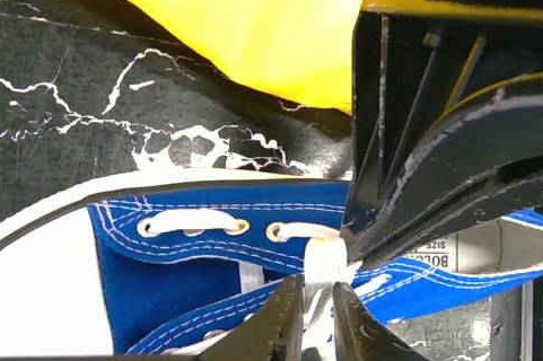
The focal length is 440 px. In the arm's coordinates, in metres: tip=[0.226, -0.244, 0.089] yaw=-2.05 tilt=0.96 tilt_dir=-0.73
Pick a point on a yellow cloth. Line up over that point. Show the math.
Yellow cloth: at (271, 19)
Going straight down, the gripper lands at: (318, 290)
Error right in the image ≈ -0.007 m
Error up in the image ≈ 0.118 m
Image right, in the arm's axes = (cos(yaw), sin(yaw)) = (cos(-2.05), sin(-2.05)) = (-0.461, -0.887)
Image up, in the arm's axes = (-sin(yaw), cos(yaw)) = (0.887, -0.461)
Move = error right × image right + error up × image up = -0.007 × (-0.461, -0.887) + 0.118 × (0.887, -0.461) = (0.108, -0.048) m
Goal = tip + move = (0.226, -0.244) + (0.108, -0.048) = (0.334, -0.292) m
Length of the move = √(0.108² + (-0.048)²) = 0.118 m
Already lined up (within 0.02 m)? 0.118 ≥ 0.02, so no
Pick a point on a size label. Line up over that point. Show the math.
Size label: at (439, 252)
Going straight down, the gripper lands at: (318, 290)
Error right in the image ≈ 0.087 m
Error up in the image ≈ 0.014 m
Image right, in the arm's axes = (cos(yaw), sin(yaw)) = (cos(-2.05), sin(-2.05)) = (-0.461, -0.887)
Image up, in the arm's axes = (-sin(yaw), cos(yaw)) = (0.887, -0.461)
Move = error right × image right + error up × image up = 0.087 × (-0.461, -0.887) + 0.014 × (0.887, -0.461) = (-0.028, -0.084) m
Goal = tip + move = (0.226, -0.244) + (-0.028, -0.084) = (0.198, -0.328) m
Length of the move = √((-0.028)² + (-0.084)²) = 0.089 m
Already lined up (within 0.02 m)? 0.089 ≥ 0.02, so no
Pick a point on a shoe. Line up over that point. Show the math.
Shoe: at (143, 262)
Going straight down, the gripper lands at: (318, 290)
Error right in the image ≈ -0.056 m
Error up in the image ≈ 0.009 m
Image right, in the arm's axes = (cos(yaw), sin(yaw)) = (cos(-2.05), sin(-2.05)) = (-0.461, -0.887)
Image up, in the arm's axes = (-sin(yaw), cos(yaw)) = (0.887, -0.461)
Move = error right × image right + error up × image up = -0.056 × (-0.461, -0.887) + 0.009 × (0.887, -0.461) = (0.034, 0.046) m
Goal = tip + move = (0.226, -0.244) + (0.034, 0.046) = (0.260, -0.198) m
Length of the move = √(0.034² + 0.046²) = 0.057 m
Already lined up (within 0.02 m)? 0.057 ≥ 0.02, so no
